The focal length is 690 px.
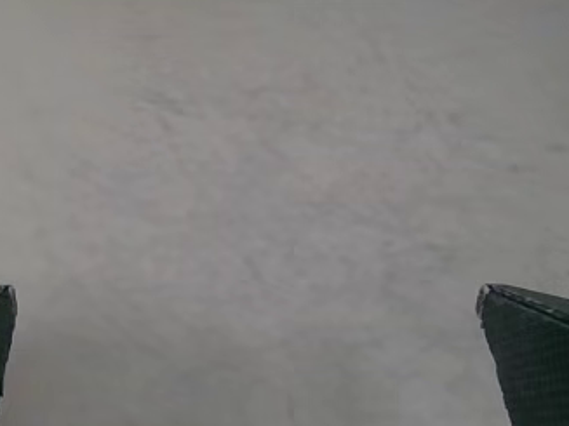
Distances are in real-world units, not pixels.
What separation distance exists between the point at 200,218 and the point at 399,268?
5.4 centimetres

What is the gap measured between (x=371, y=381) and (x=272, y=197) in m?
0.06

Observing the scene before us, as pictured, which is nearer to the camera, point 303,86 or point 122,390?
point 122,390

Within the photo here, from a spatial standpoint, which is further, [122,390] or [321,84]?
[321,84]

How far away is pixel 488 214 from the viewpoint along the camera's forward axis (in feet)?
0.66

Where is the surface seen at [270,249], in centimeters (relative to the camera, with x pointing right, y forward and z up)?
(-0.4, 18.5, -1.0)

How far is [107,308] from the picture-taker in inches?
6.61

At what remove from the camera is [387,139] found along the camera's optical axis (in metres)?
0.22

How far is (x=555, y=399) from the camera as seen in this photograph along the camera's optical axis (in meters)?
0.09

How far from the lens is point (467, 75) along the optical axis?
0.24 meters

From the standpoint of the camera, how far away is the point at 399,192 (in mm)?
204

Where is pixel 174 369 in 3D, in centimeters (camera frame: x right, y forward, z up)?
(-2.6, 15.8, -3.7)

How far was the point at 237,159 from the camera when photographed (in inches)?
8.12

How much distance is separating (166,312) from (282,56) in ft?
0.37

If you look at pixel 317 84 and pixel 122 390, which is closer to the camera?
pixel 122 390

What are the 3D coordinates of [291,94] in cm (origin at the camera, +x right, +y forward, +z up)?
(0.2, 22.9, 3.8)

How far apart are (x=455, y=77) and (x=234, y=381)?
138 millimetres

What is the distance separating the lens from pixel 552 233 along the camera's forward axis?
7.76 inches

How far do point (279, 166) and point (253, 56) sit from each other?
5.5 centimetres

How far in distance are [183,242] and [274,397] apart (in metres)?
0.05

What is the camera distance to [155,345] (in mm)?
162
